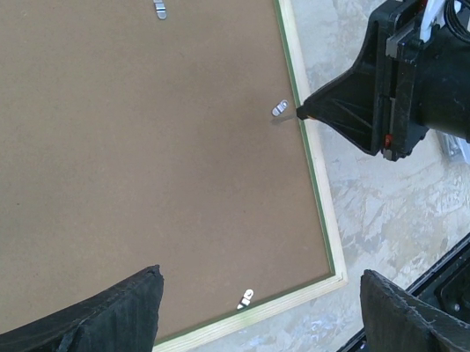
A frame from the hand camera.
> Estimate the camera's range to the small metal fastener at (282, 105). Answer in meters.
about 0.389m
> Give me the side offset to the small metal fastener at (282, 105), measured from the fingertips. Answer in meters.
right 0.009m
